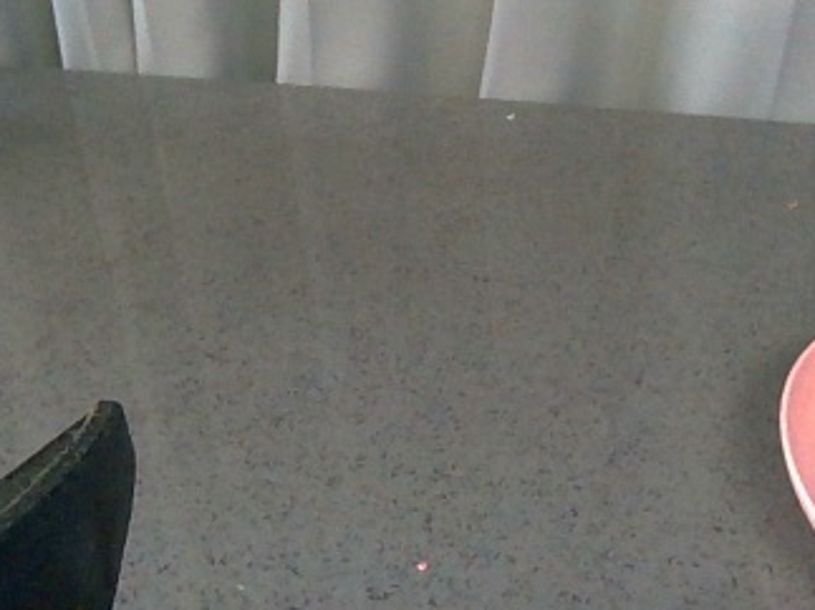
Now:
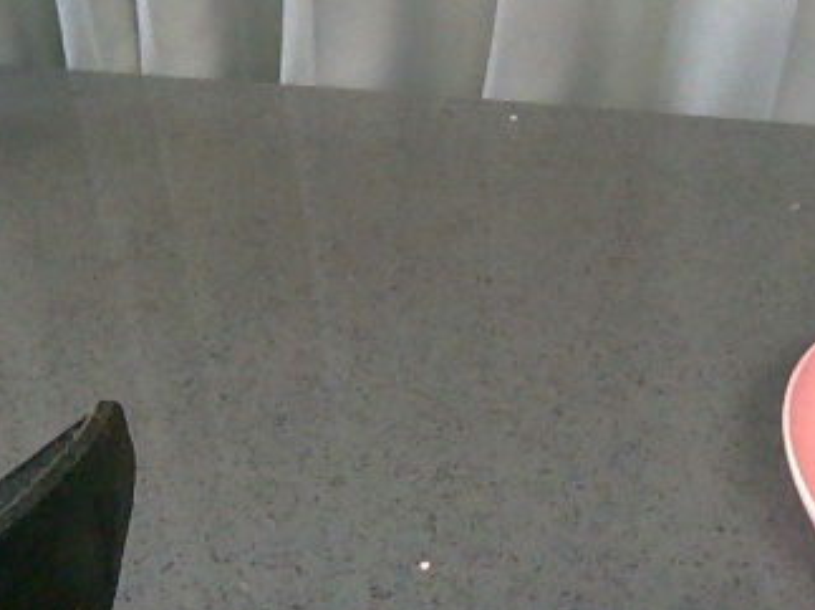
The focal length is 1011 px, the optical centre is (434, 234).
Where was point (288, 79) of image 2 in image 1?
[285, 78]
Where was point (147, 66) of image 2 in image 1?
[143, 66]
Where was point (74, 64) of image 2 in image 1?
[70, 64]
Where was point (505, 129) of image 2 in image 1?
[502, 128]
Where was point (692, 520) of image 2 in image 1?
[689, 520]
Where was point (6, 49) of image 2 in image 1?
[2, 49]
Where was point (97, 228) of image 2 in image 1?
[93, 228]
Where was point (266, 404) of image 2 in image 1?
[262, 405]
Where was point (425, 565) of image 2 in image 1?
[422, 566]
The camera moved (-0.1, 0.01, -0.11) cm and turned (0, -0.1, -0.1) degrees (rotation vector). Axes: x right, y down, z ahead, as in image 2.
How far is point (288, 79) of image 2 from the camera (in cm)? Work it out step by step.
In image 1: (285, 78)
Lens distortion: small
With the camera's turn undone = (285, 78) rotated by (0, 0.1, 0.1) degrees = (287, 78)
Shift in x = 287 - 288 = -1 px, too small to triangulate
Estimated depth ≈ 76.7 cm
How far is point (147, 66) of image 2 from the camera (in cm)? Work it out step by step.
In image 1: (143, 66)
Lens distortion: small
With the camera's turn undone = (143, 66) rotated by (0, 0.1, 0.1) degrees = (145, 66)
Shift in x = 145 - 147 = -2 px, too small to triangulate
Estimated depth ≈ 77.4 cm
